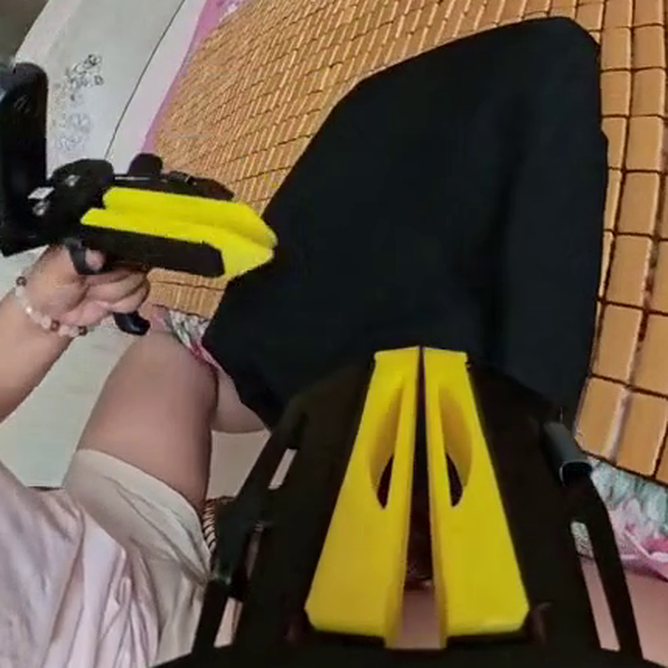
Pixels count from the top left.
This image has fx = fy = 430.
Operator: I want to know how far point x=542, y=118 is from the camera. Report lengths in centimeters. Round it.
Robot: 22
Operator: Please determine how far apart point x=306, y=267 and point x=455, y=135 are. Report lengths in centimeters. Round it.
Robot: 15
Operator: Point x=264, y=364 from point x=651, y=330, distance in centimeters? Round it.
Robot: 27
Operator: Report the point-to-point distance between point x=645, y=603 and point x=542, y=118. Report lengths in centimeters. Round it.
Robot: 28
Operator: I'm trying to tell which is farther from the camera, point x=264, y=364 or point x=578, y=80.
Robot: point x=264, y=364
